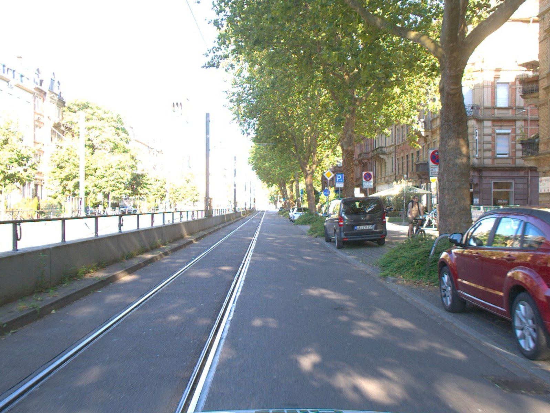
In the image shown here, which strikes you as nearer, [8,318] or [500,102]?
[8,318]

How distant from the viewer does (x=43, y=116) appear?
75.5 meters

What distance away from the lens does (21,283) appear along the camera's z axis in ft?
26.2

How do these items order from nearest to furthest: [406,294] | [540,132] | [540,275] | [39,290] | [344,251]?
1. [540,275]
2. [39,290]
3. [406,294]
4. [344,251]
5. [540,132]

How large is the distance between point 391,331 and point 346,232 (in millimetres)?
13328

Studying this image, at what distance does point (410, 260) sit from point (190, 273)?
230 inches

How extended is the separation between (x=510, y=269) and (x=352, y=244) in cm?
1486

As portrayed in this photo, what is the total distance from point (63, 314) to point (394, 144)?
64173 millimetres

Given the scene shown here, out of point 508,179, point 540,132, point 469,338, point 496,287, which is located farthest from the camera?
point 508,179

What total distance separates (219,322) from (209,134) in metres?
27.8

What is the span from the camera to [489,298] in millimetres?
7053

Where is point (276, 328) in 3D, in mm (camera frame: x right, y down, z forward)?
(28, 1620, 7770)

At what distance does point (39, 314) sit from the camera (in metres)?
8.11

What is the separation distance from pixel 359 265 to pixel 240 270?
357cm

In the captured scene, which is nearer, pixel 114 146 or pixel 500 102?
pixel 500 102

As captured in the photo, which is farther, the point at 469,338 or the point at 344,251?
the point at 344,251

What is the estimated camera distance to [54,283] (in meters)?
8.86

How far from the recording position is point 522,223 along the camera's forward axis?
655 cm

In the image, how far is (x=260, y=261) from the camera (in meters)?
17.4

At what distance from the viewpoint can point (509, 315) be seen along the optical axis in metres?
6.54

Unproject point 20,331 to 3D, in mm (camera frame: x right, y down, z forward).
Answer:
(-3323, 1548, 7222)

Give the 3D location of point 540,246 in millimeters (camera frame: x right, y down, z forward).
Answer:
(2882, 418, 6063)

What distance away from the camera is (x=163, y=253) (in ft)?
61.5
